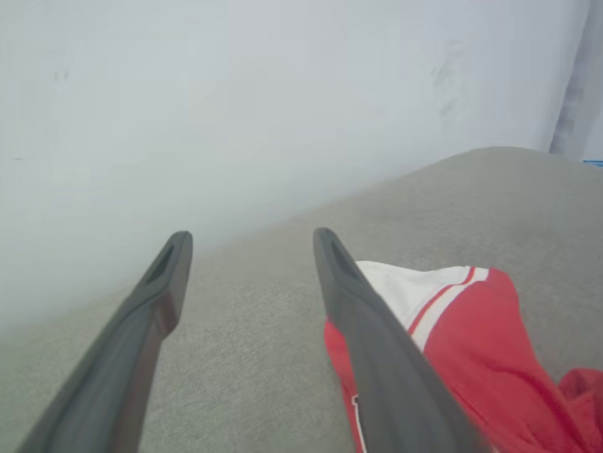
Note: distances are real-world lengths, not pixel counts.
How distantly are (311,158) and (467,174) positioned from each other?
0.933ft

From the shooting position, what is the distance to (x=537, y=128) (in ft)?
3.32

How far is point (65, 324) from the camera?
32.9cm

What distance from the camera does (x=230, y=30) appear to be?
0.47 metres

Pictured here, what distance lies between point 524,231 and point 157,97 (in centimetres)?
54.3

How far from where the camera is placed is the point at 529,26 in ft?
2.61

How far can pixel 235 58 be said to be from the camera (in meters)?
0.49

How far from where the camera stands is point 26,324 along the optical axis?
511 millimetres

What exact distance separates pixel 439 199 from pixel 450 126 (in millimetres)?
428

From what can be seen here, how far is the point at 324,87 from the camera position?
1.948ft

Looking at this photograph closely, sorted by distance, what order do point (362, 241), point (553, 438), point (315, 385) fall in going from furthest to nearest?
point (362, 241), point (315, 385), point (553, 438)

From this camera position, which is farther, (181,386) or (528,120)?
(528,120)

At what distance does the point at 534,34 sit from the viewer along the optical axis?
81.9 centimetres

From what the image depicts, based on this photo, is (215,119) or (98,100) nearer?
(98,100)

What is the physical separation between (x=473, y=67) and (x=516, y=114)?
0.895 ft

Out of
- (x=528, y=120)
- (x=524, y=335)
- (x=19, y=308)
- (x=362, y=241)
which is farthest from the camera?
(x=528, y=120)

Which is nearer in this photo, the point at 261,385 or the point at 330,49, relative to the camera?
the point at 261,385

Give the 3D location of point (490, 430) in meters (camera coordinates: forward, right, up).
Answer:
(0.165, 0.096, -0.104)

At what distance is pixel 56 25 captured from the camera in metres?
0.36

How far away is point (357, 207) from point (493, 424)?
0.35 m

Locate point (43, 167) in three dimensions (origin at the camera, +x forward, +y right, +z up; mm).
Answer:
(423, -395, 90)

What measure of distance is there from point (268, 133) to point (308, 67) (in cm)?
13.9

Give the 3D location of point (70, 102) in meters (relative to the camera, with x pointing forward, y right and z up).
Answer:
(0.406, -0.339, 0.182)
